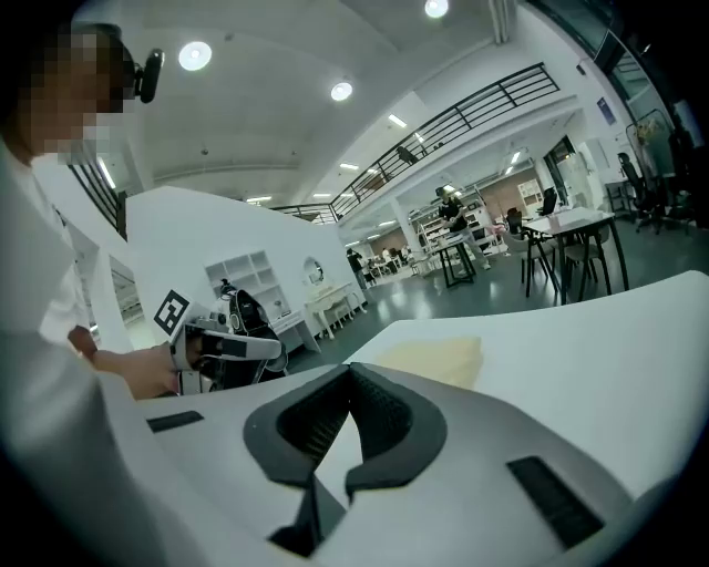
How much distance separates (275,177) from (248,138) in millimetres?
2386

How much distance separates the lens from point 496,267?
2.608 m

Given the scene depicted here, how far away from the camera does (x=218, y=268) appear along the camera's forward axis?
2114 mm

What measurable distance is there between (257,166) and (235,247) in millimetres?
4966

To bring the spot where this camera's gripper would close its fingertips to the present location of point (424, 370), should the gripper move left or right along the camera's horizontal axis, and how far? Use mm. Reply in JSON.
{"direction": "right", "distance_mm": 185}

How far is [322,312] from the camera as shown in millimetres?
2906

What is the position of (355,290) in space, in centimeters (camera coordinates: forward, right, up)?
(402.7, 7.2, -25.0)

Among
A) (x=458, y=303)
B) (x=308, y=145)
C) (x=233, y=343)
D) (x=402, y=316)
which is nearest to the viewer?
(x=233, y=343)

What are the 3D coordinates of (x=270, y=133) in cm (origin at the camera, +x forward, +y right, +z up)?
(408.5, -263.6, 478.0)

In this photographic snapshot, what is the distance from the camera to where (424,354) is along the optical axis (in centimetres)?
41.8

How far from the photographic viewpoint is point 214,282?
6.619 ft

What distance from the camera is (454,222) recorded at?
2719 mm

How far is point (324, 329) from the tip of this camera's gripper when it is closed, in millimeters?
3299

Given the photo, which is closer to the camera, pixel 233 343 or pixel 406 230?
pixel 233 343

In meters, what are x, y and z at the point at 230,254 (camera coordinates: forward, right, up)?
(2.313, -1.921, 0.416)

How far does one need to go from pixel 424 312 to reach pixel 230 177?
7659 mm

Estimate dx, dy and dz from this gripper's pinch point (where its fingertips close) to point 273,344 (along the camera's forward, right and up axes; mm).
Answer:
(95, -97, -32)

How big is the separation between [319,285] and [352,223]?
320.0 cm

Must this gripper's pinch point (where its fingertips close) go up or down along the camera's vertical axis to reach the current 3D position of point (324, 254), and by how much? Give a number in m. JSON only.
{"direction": "up", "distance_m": 0.652}

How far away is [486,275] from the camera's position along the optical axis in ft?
8.251

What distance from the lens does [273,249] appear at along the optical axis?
286.7 centimetres

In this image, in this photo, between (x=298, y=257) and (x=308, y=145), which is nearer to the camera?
(x=298, y=257)

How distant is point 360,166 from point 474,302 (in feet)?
26.575

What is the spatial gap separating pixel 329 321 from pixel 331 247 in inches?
70.40

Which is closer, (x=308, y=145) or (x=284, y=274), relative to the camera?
(x=284, y=274)

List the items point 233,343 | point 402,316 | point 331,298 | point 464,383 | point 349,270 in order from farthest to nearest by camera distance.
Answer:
1. point 349,270
2. point 331,298
3. point 402,316
4. point 464,383
5. point 233,343

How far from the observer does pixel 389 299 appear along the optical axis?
3.839m
